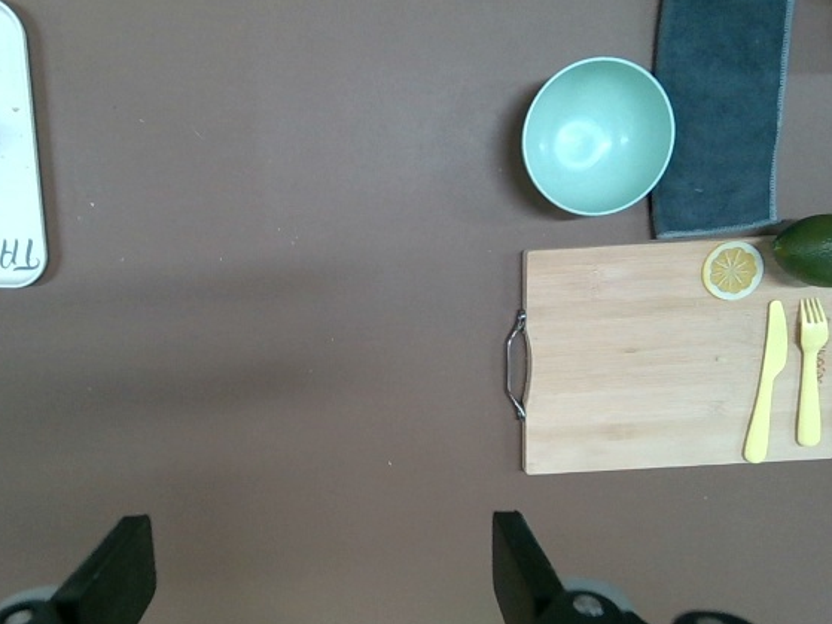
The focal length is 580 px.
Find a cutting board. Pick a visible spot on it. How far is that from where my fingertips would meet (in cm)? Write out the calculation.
Where the fingertips would meet: pixel (325, 522), depth ≈ 16.4 cm
Cutting board: pixel (643, 376), depth ≈ 58.0 cm
Forward = object depth - fingertip depth = 58.0 - 16.4 = 41.6 cm
Right of the fingertips ≈ 29.4 cm
Down from the fingertips ≈ 0.5 cm
Total distance = √(forward² + right² + down²) = √(41.6² + 29.4² + 0.5²) = 50.9 cm
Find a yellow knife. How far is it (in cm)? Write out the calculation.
Location: (774, 347)
Edge pixels: (754, 463), (782, 304)
Span in the image = √((782 - 754)² + (463 - 304)²) = 161 px
Real span ≈ 16.7 cm
Depth = focal length · real span / span in the image = 580 · 16.7 / 161 = 60.2 cm
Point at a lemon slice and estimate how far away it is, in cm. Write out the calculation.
Location: (733, 271)
Edge pixels: (703, 271), (762, 271)
Span in the image = 762 - 703 = 59 px
Real span ≈ 5.8 cm
Depth = focal length · real span / span in the image = 580 · 5.8 / 59 = 57.0 cm
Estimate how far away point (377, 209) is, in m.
0.56
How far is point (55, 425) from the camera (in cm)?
60.1
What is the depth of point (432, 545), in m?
0.63
